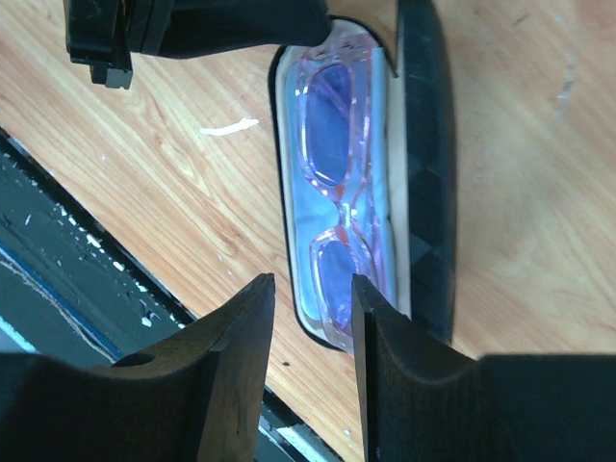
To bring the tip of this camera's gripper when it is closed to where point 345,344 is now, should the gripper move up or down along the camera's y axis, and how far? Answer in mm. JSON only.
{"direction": "down", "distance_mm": 41}

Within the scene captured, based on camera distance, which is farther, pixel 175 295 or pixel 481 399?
pixel 175 295

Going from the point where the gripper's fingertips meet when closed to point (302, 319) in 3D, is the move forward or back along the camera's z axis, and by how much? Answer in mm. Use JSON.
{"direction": "forward", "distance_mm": 77}

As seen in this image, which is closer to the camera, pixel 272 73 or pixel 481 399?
pixel 481 399

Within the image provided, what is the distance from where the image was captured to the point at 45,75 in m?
0.245

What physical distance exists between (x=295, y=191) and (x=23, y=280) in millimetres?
227

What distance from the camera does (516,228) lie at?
19.5 centimetres

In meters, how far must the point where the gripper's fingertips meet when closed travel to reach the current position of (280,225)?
0.087

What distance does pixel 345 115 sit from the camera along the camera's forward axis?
17.8cm

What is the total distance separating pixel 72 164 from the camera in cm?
26.0

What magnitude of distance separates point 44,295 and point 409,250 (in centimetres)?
26.9

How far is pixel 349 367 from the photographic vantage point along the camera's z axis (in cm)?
25.0

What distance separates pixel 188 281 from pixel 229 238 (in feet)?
0.147

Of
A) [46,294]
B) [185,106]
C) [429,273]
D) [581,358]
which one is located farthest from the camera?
[46,294]

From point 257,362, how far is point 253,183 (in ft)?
0.412

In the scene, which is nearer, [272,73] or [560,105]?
[560,105]

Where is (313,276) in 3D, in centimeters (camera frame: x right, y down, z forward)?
(0.3, 2.3, 21.0)

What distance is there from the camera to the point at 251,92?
0.212m

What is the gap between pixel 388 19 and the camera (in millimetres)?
182

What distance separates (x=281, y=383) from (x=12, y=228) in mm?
212

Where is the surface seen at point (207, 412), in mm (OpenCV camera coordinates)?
(-18, 32, 74)

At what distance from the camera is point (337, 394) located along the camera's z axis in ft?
0.850

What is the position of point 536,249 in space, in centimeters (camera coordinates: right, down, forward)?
(11.1, 0.9, 19.5)

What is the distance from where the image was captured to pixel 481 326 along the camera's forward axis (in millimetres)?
217

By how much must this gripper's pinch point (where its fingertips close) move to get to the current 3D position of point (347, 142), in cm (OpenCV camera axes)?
(1.6, -5.7, 3.2)

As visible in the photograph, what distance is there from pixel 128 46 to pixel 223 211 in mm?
117

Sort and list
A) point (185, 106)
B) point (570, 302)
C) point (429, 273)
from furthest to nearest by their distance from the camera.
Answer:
point (185, 106) → point (570, 302) → point (429, 273)
